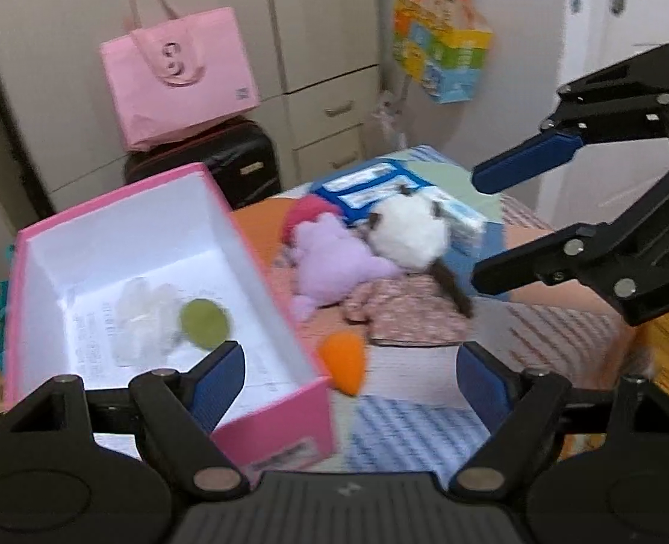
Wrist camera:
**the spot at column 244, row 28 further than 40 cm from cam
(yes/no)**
Yes

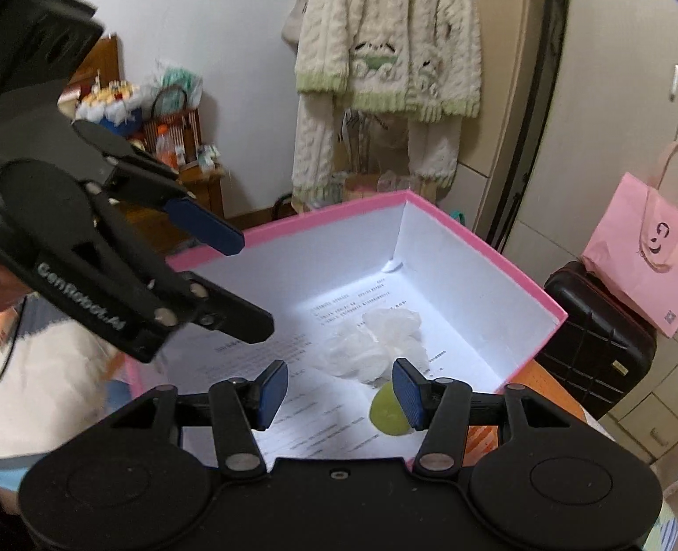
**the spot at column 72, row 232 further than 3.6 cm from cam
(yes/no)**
Yes

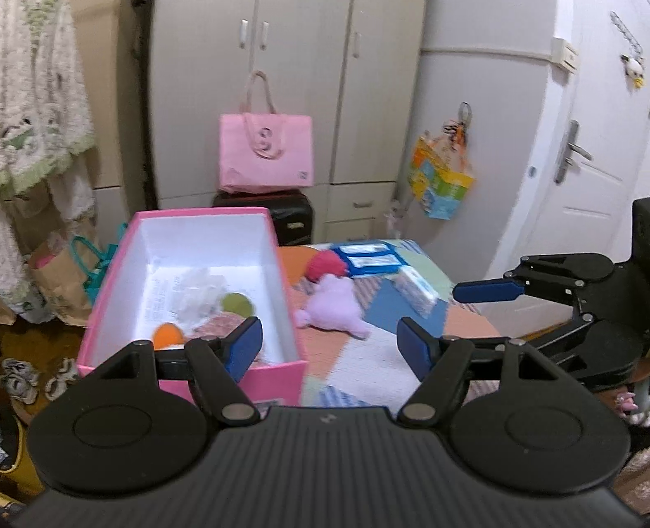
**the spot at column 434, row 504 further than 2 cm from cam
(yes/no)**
Yes

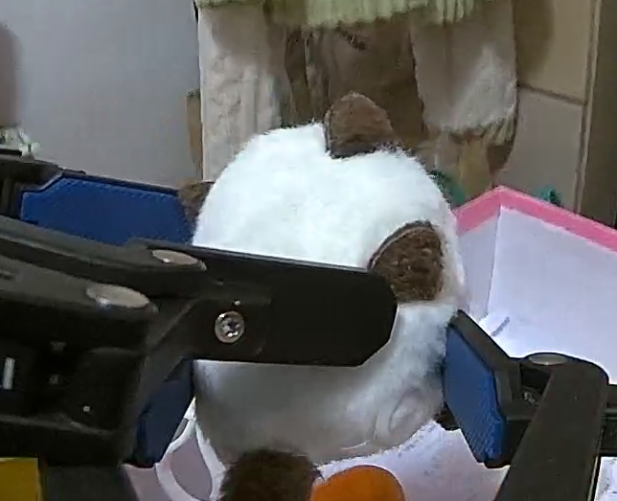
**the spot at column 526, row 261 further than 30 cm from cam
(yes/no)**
Yes

